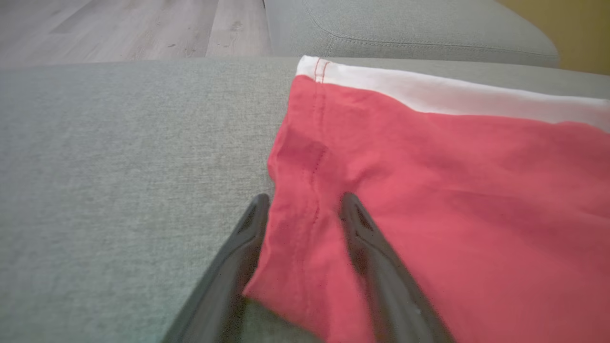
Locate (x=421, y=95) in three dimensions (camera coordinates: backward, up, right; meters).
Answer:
(-0.143, 0.054, 0.072)

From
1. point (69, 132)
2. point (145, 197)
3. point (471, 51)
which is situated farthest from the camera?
point (471, 51)

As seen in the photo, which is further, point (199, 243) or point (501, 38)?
point (501, 38)

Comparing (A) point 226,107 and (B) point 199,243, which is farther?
(A) point 226,107

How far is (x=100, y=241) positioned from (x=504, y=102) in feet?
0.688

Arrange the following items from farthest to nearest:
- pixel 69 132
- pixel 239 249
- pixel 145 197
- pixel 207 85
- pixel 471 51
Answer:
pixel 471 51, pixel 207 85, pixel 69 132, pixel 145 197, pixel 239 249

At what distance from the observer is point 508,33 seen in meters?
0.410

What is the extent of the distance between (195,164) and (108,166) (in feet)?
0.132

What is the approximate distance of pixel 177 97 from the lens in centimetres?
14.5

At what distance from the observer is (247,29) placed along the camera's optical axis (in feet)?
3.706

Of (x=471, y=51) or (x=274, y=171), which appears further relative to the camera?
(x=471, y=51)

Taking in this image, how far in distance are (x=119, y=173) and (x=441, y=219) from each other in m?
0.143

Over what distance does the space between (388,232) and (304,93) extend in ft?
0.276

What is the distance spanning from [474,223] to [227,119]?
0.132m

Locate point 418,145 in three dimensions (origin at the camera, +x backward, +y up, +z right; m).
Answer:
(-0.116, 0.019, 0.057)

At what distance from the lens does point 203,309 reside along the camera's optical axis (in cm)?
5.9

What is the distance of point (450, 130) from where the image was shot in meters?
0.126

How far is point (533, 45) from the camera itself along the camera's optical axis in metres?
0.417

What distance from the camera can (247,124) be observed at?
0.430 ft

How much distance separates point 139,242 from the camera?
8.5 centimetres

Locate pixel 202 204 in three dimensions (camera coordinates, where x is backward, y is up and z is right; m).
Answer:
(-0.097, -0.009, -0.043)

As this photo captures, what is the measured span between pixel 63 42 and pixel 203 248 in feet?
4.698

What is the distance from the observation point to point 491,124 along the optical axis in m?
0.126
